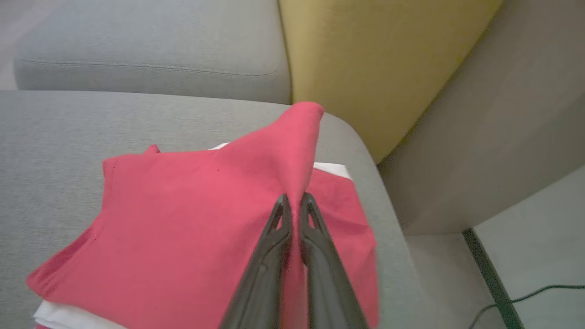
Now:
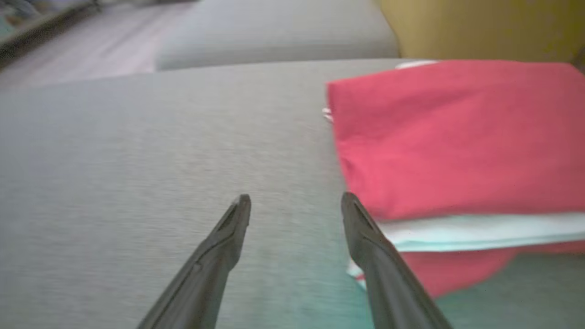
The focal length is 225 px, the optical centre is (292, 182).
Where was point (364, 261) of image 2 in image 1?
on the gripper
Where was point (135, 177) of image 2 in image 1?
out of view
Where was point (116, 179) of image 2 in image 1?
out of view
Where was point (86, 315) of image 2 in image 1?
out of view
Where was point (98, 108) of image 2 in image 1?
out of view
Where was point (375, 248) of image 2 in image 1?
on the gripper
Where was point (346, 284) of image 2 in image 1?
out of view
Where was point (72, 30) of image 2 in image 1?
out of view
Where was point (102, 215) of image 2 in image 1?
out of view
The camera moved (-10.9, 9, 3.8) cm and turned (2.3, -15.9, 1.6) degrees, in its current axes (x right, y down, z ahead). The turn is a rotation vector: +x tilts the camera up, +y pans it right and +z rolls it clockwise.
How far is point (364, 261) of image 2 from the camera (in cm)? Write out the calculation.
Match in image 1: it moves with the camera, so can't triangulate
Depth: about 8.0 cm
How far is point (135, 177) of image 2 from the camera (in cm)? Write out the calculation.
Match in image 1: out of view, so can't triangulate
Depth: about 18.2 cm
